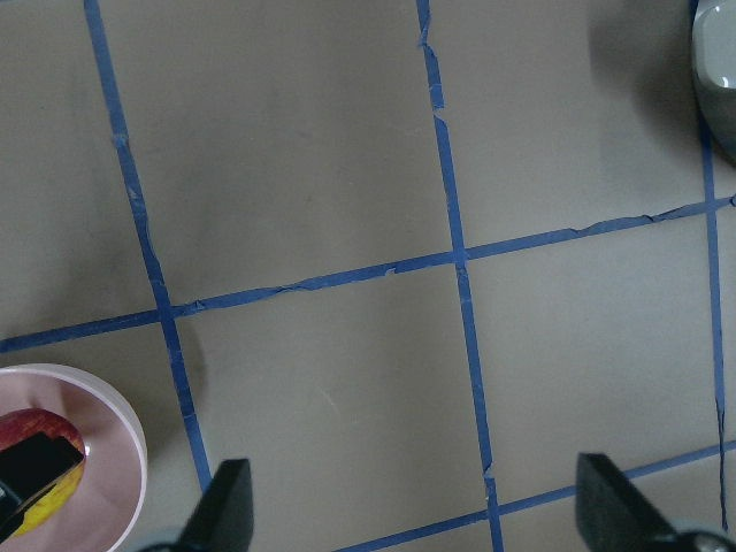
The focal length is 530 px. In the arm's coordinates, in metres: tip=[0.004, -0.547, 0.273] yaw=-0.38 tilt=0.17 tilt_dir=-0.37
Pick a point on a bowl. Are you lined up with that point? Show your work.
Bowl: pixel (100, 512)
Where the gripper would land: (330, 319)
Error right in the picture ≈ -0.179 m
Error up in the picture ≈ -0.138 m
Picture right, in the arm's axes = (cos(yaw), sin(yaw)) = (cos(-0.38), sin(-0.38)) = (0.929, -0.371)
Picture up, in the arm's axes = (-sin(yaw), cos(yaw)) = (0.371, 0.929)
Move = error right · picture right + error up · picture up = -0.179 · (0.929, -0.371) + (-0.138) · (0.371, 0.929) = (-0.217, -0.062) m
New position = tip + move = (0.004, -0.547) + (-0.217, -0.062) = (-0.213, -0.609) m
Distance to move = √((-0.217)² + (-0.062)²) = 0.226 m
Lined up (within 0.02 m)? 0.226 ≥ 0.02, so no
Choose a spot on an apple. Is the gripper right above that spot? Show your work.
Apple: pixel (18, 424)
Where the gripper would land: (330, 319)
Error right in the picture ≈ -0.213 m
Error up in the picture ≈ -0.053 m
Picture right, in the arm's axes = (cos(yaw), sin(yaw)) = (cos(-0.38), sin(-0.38)) = (0.929, -0.371)
Picture up, in the arm's axes = (-sin(yaw), cos(yaw)) = (0.371, 0.929)
Move = error right · picture right + error up · picture up = -0.213 · (0.929, -0.371) + (-0.053) · (0.371, 0.929) = (-0.218, 0.030) m
New position = tip + move = (0.004, -0.547) + (-0.218, 0.030) = (-0.214, -0.517) m
Distance to move = √((-0.218)² + 0.030²) = 0.220 m
Lined up (within 0.02 m)? 0.220 ≥ 0.02, so no
